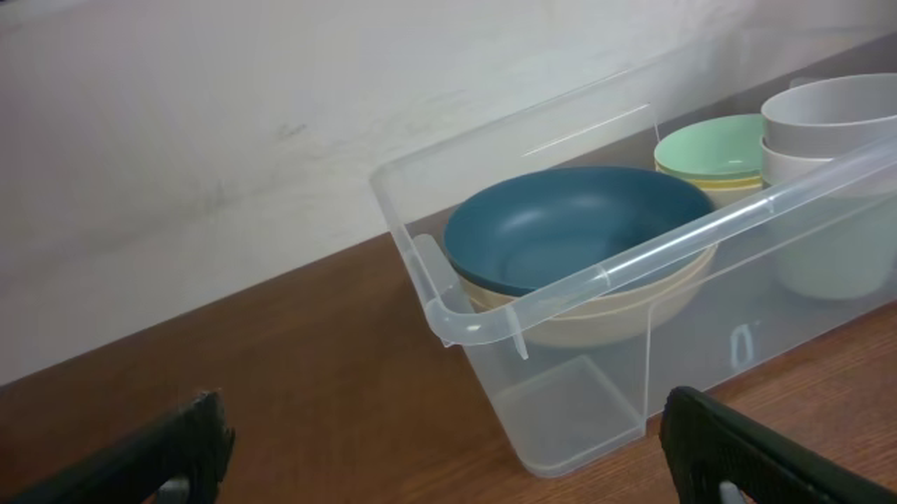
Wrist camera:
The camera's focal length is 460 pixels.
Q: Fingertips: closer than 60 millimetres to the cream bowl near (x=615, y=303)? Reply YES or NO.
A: NO.
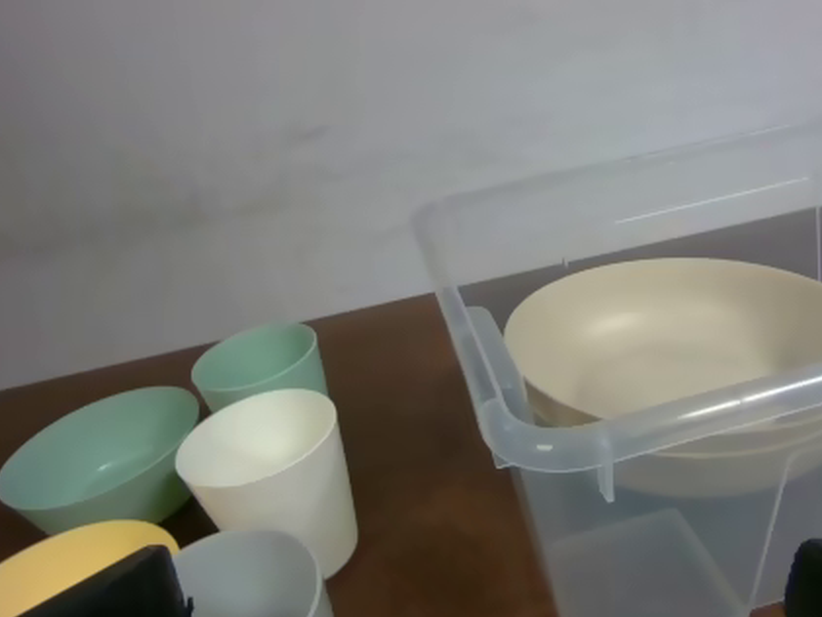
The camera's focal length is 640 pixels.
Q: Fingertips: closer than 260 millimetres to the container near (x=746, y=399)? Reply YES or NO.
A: YES.
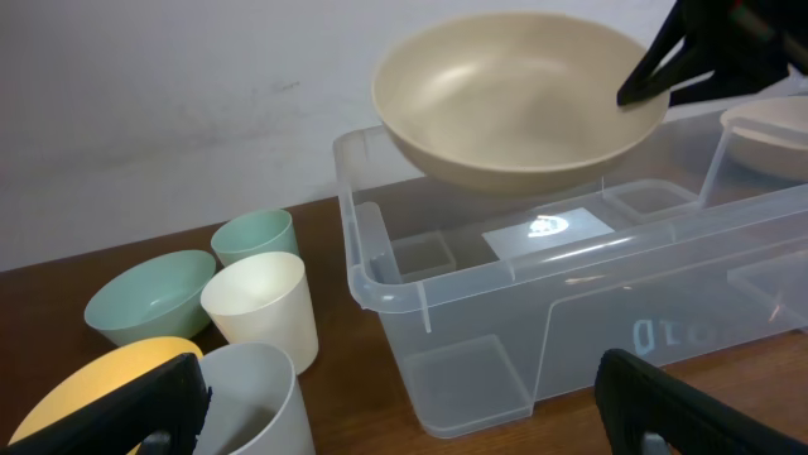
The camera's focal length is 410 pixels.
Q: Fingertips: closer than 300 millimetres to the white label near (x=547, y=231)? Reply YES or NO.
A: NO.
